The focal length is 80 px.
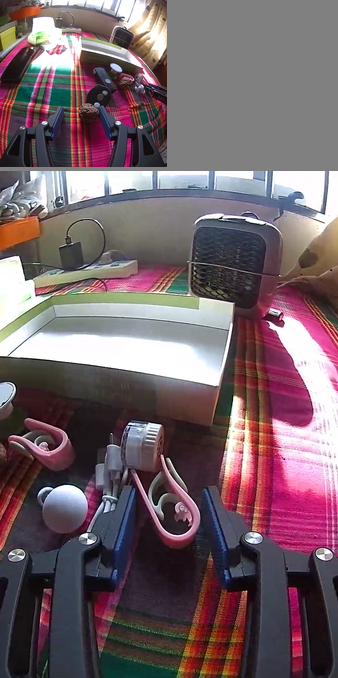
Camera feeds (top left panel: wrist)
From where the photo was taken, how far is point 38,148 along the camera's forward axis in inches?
1.46

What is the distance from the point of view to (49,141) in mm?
84

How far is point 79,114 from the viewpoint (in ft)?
0.358

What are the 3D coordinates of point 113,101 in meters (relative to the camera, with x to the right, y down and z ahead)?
(0.062, 0.038, 0.154)

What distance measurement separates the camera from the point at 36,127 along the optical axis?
6.1 cm

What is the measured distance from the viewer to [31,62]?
0.599ft

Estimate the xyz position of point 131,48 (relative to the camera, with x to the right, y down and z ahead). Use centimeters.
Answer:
(46.9, -35.1, 61.5)

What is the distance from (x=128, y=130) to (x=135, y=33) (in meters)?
0.805

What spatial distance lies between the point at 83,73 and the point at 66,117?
0.114m

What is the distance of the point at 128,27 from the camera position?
1.727ft

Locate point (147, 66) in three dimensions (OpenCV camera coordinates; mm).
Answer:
(431, -121, 394)

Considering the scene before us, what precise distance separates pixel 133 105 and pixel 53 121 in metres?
0.172

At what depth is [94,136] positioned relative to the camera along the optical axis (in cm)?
10.3

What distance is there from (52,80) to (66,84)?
32 mm

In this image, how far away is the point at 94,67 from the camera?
217 millimetres

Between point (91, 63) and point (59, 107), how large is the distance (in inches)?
6.20

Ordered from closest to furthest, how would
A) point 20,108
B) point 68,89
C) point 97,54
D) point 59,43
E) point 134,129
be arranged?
1. point 134,129
2. point 20,108
3. point 68,89
4. point 97,54
5. point 59,43

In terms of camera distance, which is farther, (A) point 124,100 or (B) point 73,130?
(A) point 124,100

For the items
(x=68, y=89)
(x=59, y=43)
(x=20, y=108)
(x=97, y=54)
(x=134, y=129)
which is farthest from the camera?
(x=59, y=43)

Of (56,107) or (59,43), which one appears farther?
(59,43)

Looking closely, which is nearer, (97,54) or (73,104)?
(73,104)

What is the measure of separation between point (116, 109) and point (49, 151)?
13.8 cm

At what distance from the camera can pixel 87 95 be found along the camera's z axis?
15.2 cm
